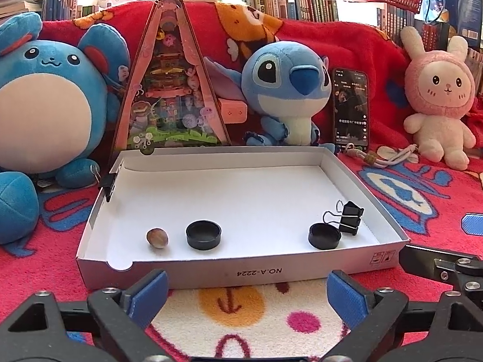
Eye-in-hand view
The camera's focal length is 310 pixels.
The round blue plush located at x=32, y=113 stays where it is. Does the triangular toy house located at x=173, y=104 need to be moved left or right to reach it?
Left.
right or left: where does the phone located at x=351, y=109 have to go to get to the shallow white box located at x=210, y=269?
Left.
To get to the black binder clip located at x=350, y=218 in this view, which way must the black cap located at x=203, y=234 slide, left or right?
Right.
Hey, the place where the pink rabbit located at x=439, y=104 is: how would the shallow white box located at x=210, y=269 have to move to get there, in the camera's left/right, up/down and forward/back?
41.5 cm to the right, 24.6 cm up, 28.7 cm forward.
